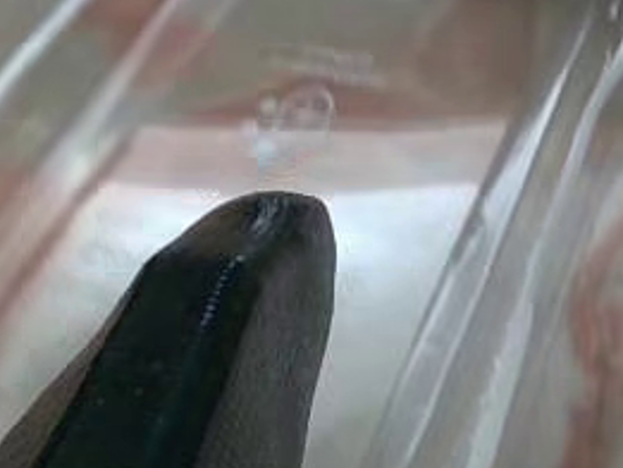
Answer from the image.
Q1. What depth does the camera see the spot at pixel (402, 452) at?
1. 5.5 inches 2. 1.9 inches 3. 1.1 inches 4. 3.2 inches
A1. 1. 5.5 inches

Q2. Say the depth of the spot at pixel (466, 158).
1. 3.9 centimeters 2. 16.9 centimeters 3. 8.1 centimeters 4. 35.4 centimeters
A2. 2. 16.9 centimeters

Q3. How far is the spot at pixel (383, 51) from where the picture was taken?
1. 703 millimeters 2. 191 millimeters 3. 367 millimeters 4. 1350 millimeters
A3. 2. 191 millimeters

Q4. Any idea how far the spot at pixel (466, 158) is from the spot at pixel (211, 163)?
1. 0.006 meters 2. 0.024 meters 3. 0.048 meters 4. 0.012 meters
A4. 3. 0.048 meters

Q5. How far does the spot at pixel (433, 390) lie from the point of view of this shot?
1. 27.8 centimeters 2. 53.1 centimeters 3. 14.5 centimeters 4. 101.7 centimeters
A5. 3. 14.5 centimeters

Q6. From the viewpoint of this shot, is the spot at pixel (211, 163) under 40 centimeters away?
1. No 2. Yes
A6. 2. Yes

